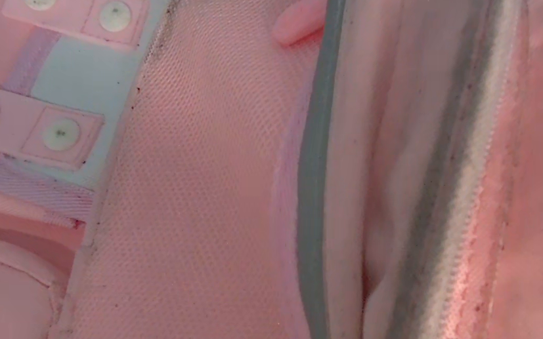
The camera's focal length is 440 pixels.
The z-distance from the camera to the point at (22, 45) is 26.8 centimeters.
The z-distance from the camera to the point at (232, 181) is 15.1 centimeters.
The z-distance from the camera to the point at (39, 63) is 26.5 centimeters.
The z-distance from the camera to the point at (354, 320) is 8.7 centimeters.
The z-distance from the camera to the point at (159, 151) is 17.2 centimeters.
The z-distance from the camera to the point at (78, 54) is 27.2 centimeters.
